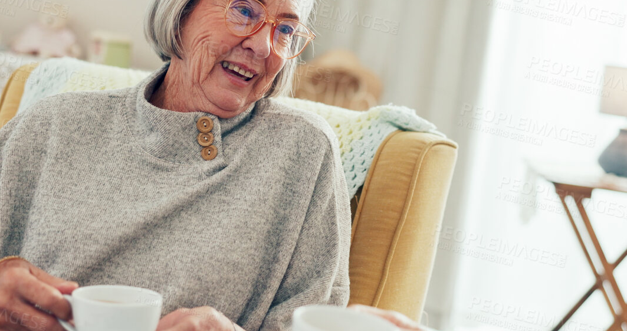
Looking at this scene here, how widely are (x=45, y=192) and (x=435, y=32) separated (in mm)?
2415

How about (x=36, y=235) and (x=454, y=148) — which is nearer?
(x=36, y=235)

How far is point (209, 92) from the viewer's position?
1.34 m

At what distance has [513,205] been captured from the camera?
334cm

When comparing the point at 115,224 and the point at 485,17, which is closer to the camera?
the point at 115,224

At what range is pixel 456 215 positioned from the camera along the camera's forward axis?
339 centimetres

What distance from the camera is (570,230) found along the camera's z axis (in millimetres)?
3321

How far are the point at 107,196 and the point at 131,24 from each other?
7.14 ft

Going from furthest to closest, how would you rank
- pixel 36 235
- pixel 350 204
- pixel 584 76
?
1. pixel 584 76
2. pixel 350 204
3. pixel 36 235

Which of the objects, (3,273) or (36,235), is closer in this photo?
(3,273)

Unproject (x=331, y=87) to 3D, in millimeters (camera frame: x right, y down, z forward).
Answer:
(74, -329, 3304)

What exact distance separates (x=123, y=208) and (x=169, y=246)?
10 cm

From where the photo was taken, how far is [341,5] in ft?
11.0

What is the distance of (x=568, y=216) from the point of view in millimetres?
2730

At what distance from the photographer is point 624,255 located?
9.27 feet

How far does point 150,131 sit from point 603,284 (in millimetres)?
2104

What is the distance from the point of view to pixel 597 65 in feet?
10.7

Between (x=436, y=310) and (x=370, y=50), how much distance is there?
1170 millimetres

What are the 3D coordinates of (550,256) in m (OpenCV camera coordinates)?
(1.00, 0.39, 3.34)

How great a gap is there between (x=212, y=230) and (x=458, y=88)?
2312 millimetres

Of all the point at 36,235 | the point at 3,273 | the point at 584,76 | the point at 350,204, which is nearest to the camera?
the point at 3,273

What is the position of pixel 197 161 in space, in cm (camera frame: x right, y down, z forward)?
(-19, -1, 129)

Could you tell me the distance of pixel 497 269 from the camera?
3.40 metres
